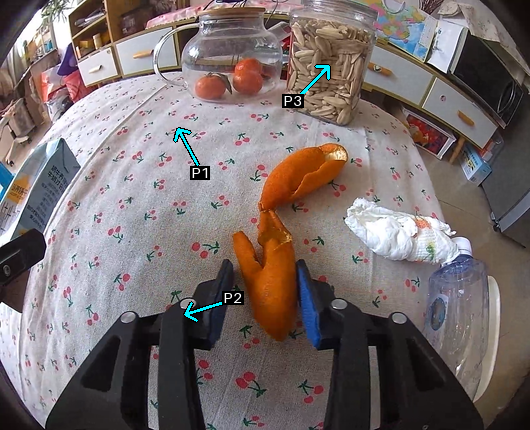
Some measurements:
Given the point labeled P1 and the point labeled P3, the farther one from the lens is the point labeled P1.
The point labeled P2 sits 6.9 cm from the camera.
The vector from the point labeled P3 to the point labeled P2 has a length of 23.6 cm.
